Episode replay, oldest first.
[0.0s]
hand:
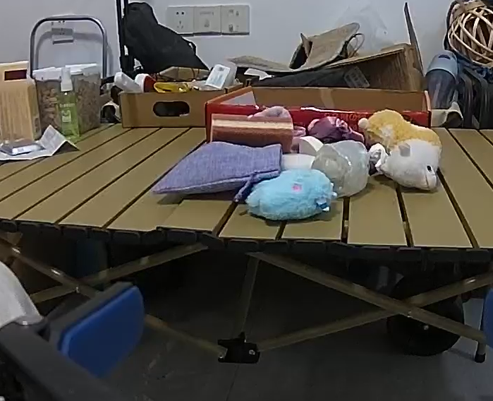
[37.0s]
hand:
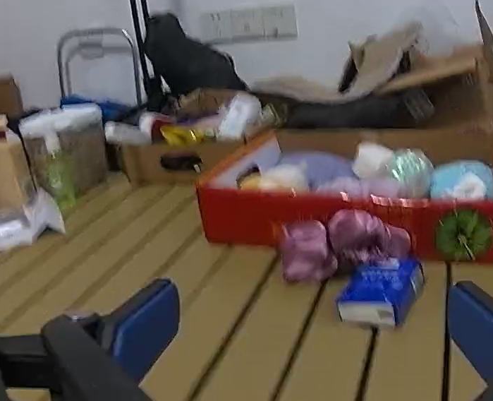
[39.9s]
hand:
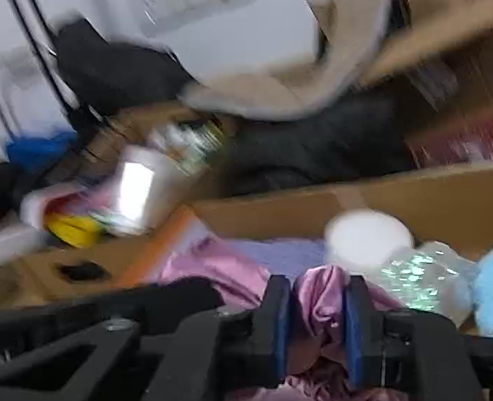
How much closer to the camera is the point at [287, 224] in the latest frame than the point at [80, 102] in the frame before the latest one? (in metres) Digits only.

1.022

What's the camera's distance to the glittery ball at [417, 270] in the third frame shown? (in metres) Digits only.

0.293

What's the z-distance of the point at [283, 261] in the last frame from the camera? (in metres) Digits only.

0.398

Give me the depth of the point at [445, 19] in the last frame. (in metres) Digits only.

0.476

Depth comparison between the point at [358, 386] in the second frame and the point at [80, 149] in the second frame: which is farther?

point at [80, 149] in the second frame

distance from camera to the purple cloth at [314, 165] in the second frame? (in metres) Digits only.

0.705

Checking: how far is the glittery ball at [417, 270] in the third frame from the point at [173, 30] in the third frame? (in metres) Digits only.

0.858

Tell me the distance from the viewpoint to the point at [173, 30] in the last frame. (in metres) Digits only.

1.020

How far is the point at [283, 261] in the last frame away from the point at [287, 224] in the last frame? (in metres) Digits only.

0.040

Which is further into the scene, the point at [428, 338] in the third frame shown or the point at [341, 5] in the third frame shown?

point at [341, 5] in the third frame shown

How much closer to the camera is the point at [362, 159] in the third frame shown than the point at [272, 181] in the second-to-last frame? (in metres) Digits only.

0.158

